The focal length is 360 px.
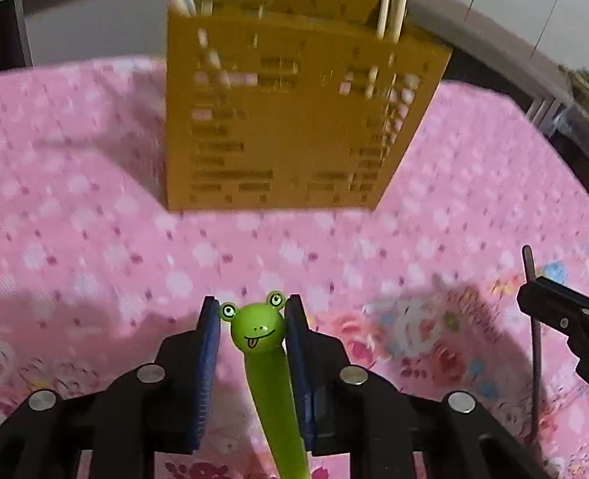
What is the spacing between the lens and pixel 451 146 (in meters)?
0.358

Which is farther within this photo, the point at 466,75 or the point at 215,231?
the point at 466,75

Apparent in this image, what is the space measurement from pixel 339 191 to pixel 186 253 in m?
0.109

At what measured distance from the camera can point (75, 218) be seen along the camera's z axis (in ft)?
0.636

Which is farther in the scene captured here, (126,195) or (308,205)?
(308,205)

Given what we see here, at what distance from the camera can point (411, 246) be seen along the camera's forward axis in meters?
0.252

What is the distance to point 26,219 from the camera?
0.182m

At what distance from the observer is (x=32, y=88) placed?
25.5 cm

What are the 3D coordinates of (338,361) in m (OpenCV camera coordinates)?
(0.012, 0.031, 0.089)

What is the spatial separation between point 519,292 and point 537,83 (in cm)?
90.3

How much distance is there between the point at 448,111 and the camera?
1.346 ft

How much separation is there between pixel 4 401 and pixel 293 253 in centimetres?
18.9

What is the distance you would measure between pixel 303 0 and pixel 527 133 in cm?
44.8

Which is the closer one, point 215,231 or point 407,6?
point 215,231

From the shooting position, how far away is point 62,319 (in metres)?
0.158

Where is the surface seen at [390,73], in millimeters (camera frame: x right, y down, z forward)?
(53, -87, 173)

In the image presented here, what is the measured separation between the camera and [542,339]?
23.2cm
